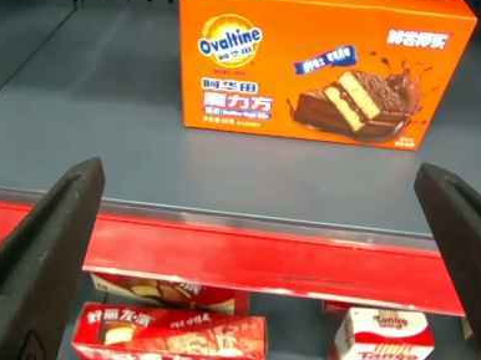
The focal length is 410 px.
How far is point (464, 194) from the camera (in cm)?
10.6
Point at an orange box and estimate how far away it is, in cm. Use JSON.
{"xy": [319, 60], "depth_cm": 27.1}
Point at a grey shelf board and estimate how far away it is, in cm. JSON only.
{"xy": [90, 100], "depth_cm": 34.4}
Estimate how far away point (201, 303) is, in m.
0.592
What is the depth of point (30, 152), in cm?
29.4
